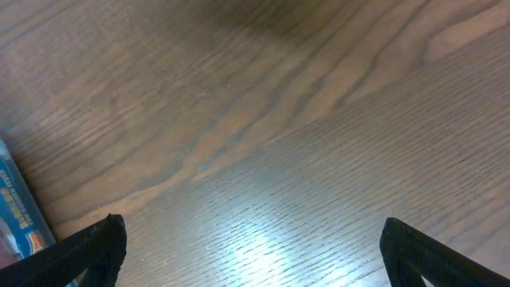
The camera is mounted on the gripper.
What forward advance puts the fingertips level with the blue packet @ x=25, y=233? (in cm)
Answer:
10.7cm.
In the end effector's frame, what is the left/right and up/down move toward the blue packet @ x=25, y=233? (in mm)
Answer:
Left by 210mm, then down by 104mm.
